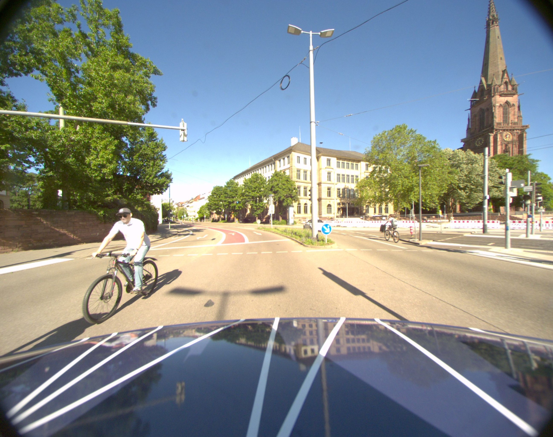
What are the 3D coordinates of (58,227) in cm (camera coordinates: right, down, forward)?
(-1389, 44, 1232)

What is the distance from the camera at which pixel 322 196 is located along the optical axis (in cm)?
5463

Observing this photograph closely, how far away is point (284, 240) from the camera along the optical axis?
575 inches

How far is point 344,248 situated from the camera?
33.4 ft

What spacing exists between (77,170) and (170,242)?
304 inches

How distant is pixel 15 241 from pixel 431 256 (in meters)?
20.9

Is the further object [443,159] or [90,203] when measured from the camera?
[443,159]

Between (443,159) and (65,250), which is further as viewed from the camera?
(443,159)

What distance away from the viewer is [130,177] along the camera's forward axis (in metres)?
28.7

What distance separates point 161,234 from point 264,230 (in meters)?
11.9

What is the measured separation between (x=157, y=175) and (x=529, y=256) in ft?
125

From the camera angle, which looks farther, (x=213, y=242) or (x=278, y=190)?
(x=278, y=190)

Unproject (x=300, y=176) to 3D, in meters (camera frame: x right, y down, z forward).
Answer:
(6.28, -11.97, 53.06)

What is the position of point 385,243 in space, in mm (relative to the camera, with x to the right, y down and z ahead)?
(6802, 1445, 12210)

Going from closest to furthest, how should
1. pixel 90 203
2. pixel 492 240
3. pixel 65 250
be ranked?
pixel 65 250
pixel 492 240
pixel 90 203

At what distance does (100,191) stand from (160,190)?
14.9 m

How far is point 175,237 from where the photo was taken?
20819 millimetres

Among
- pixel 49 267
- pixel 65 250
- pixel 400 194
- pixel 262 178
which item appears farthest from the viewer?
pixel 262 178

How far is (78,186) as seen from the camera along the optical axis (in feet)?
43.2

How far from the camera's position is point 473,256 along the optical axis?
8.23 meters

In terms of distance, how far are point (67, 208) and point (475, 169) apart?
192 feet

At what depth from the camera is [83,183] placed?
14.2m

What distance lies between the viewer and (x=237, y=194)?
220 ft
